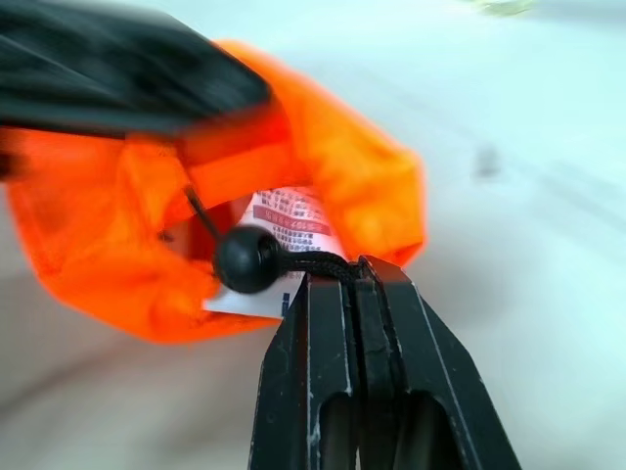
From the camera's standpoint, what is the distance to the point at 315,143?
119mm

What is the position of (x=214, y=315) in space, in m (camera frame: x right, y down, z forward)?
(-0.026, 0.022, 0.106)

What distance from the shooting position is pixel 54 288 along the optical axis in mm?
106

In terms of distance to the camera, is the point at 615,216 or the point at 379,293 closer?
the point at 379,293

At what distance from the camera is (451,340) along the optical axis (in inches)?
2.58

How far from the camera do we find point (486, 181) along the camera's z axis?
7.81 inches

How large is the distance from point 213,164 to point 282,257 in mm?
49

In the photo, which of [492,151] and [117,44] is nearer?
[117,44]

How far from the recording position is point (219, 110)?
9.3 cm

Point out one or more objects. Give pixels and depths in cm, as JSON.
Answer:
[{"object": "white tube", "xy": [286, 221], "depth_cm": 11.1}]

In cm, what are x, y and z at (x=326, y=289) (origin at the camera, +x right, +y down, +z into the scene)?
(0.4, 1.1, 7.7)

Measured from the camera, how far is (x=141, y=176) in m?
0.100

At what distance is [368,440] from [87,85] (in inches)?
3.62

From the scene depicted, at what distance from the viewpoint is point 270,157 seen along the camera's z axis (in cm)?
12.9

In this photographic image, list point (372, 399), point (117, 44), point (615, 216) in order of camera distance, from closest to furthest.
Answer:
1. point (372, 399)
2. point (117, 44)
3. point (615, 216)

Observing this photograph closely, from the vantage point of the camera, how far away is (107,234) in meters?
0.105

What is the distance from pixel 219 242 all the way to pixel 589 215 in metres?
0.182
